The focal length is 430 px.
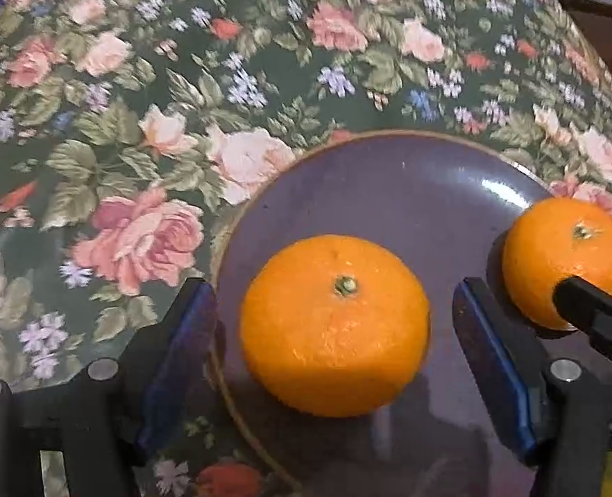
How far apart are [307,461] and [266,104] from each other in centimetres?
20.4

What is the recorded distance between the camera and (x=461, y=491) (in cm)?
14.1

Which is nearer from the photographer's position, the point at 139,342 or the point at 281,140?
the point at 139,342

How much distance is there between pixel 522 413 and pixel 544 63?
349 mm

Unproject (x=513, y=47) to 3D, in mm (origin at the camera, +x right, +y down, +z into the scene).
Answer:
(176, -166, 301)

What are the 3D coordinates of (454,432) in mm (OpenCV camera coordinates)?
(60, 80, 161)

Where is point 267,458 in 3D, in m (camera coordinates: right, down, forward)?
(-0.015, 0.077, 0.141)

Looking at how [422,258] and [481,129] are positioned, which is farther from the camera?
[481,129]

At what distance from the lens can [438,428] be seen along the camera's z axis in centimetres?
16.3

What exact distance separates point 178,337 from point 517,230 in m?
0.149

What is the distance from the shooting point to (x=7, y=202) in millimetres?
174

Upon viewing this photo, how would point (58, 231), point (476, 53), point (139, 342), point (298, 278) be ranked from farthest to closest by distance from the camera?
point (476, 53)
point (58, 231)
point (298, 278)
point (139, 342)

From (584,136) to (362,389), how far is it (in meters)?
0.273

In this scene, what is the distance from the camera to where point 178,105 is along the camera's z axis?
0.783 feet

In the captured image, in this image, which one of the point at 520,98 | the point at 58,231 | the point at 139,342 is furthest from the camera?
the point at 520,98

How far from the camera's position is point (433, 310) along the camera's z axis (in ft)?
0.613

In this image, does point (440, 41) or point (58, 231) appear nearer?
point (58, 231)

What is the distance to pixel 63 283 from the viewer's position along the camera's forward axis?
169 millimetres

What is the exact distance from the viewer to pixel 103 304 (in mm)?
169

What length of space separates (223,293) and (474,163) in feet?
0.487

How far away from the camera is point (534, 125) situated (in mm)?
255

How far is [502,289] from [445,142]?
8.7 cm

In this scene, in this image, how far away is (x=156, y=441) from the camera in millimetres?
73
